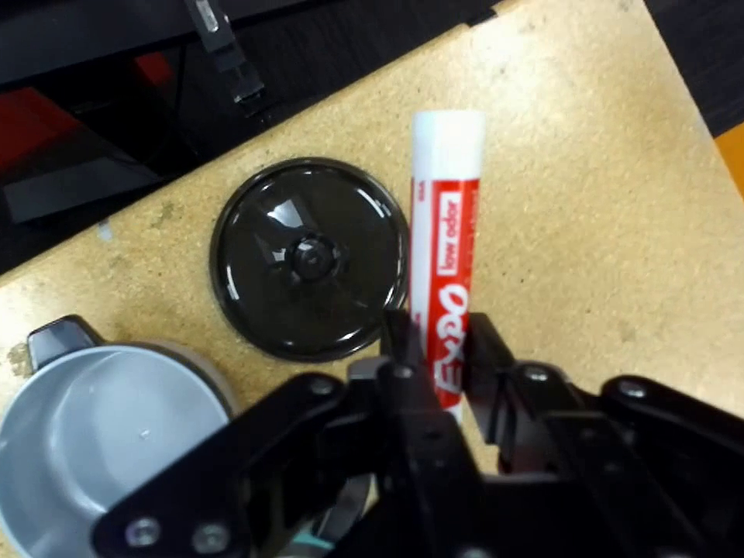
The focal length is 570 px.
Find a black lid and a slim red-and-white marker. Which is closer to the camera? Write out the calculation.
Black lid: at (311, 233), depth ≈ 33.7 cm
Slim red-and-white marker: at (449, 130), depth ≈ 16.3 cm
Comparison: 16.3 < 33.7
Answer: slim red-and-white marker
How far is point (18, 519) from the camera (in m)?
0.30
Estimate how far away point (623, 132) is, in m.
0.36
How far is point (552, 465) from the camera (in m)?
0.10
